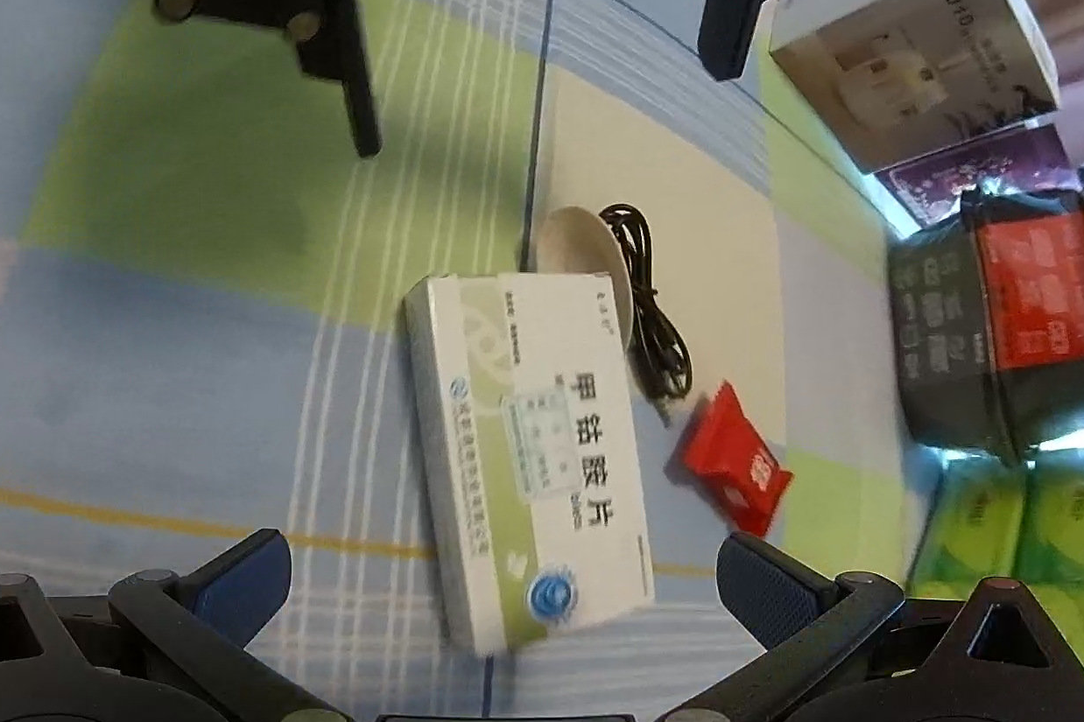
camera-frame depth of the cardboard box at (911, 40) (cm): 32
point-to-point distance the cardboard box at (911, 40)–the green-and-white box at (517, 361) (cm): 36
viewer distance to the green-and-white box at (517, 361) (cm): 19
